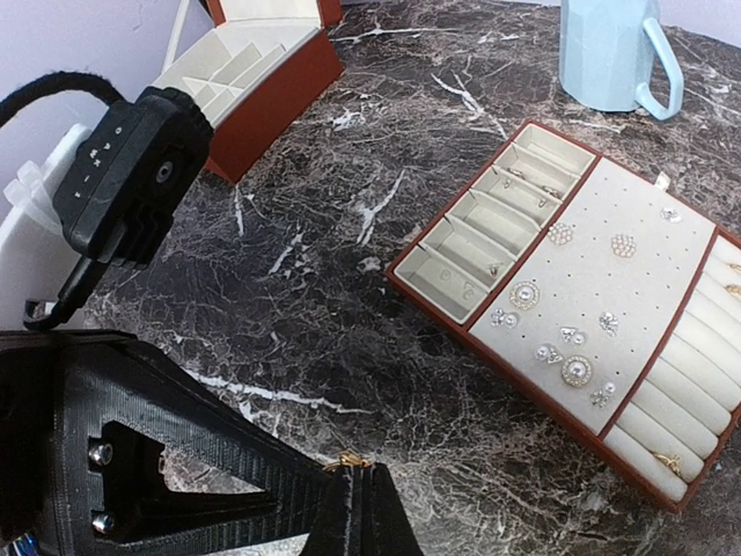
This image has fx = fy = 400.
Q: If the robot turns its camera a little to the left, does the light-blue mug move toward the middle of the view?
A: no
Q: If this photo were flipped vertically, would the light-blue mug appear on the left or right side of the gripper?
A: right
